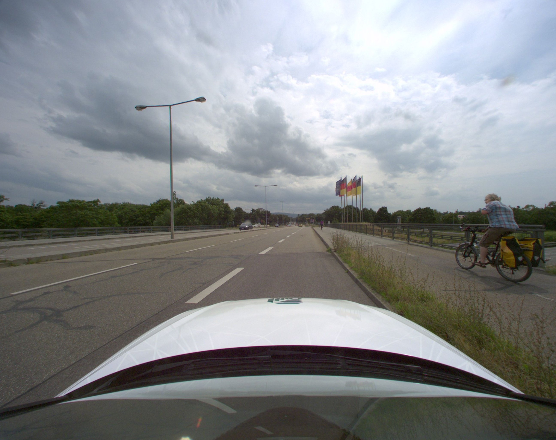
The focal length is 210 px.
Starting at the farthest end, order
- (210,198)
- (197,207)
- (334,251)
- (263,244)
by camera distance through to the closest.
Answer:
(210,198) > (197,207) > (263,244) > (334,251)

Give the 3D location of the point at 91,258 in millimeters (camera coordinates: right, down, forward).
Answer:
(-7782, 1587, 8522)

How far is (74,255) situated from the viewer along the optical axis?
848cm

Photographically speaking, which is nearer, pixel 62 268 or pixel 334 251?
pixel 62 268

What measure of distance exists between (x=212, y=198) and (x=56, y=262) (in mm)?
59476

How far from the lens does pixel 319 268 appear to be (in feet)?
22.1

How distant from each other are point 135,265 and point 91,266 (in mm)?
1214

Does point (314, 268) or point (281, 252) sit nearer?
point (314, 268)

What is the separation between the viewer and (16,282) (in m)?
5.09

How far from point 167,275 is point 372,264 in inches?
217

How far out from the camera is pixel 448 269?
5.67 metres

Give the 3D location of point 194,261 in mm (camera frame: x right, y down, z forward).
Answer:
(-3335, 1608, 7892)

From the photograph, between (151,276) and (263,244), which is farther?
(263,244)

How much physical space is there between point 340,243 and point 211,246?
7.94 meters

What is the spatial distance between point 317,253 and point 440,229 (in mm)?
5378

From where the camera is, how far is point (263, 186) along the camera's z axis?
50.5 metres

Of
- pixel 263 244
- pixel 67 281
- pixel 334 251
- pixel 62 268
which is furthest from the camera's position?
pixel 263 244

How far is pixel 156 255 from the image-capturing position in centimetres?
914

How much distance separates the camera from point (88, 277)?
558cm

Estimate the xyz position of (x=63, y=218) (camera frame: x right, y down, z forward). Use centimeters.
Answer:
(-6735, 3, 6422)

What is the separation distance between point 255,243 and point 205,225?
44509 mm

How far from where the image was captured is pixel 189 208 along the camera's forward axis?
172 ft

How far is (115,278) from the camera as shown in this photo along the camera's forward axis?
551cm
